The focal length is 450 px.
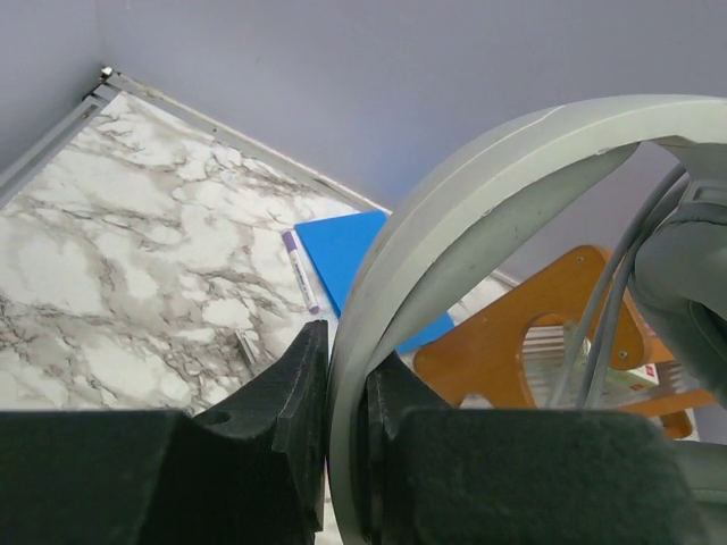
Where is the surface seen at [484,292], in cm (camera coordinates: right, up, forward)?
(19.4, -2.4, 73.9)

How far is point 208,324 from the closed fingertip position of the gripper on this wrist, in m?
0.409

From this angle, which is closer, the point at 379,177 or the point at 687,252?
the point at 687,252

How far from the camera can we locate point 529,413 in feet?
0.110

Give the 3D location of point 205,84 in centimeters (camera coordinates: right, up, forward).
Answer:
(-23.1, 27.6, 63.0)

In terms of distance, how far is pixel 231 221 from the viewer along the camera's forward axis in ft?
1.950

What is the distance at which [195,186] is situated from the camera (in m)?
0.597

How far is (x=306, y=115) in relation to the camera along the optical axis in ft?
2.065

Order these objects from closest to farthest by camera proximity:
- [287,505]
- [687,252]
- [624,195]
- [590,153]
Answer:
1. [287,505]
2. [590,153]
3. [687,252]
4. [624,195]

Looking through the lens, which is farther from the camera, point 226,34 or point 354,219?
point 354,219

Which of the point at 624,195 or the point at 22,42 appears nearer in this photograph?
the point at 22,42

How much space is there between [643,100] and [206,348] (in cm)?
48.7

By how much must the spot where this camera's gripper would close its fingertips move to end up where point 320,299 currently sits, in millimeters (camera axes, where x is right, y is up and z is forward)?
(-55, -9, 448)

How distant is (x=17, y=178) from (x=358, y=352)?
58.7cm

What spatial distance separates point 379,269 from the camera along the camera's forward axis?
0.104 metres

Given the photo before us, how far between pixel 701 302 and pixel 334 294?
1.587 feet

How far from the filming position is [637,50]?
1.512 feet

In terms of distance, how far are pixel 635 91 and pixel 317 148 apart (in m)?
0.416

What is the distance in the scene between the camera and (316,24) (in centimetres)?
52.4

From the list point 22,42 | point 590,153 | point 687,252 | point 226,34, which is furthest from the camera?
point 226,34

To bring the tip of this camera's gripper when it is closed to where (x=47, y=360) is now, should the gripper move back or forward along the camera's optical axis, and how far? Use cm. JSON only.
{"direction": "forward", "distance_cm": 28.2}

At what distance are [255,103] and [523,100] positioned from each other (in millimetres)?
365

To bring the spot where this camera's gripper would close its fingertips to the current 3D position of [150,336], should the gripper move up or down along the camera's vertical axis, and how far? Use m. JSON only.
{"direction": "down", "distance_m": 0.045}

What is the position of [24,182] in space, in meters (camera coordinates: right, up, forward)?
(-0.392, 0.110, 0.503)

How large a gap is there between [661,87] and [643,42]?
59mm

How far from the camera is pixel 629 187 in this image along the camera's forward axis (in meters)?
0.590

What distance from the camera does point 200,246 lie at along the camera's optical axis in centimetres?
55.7
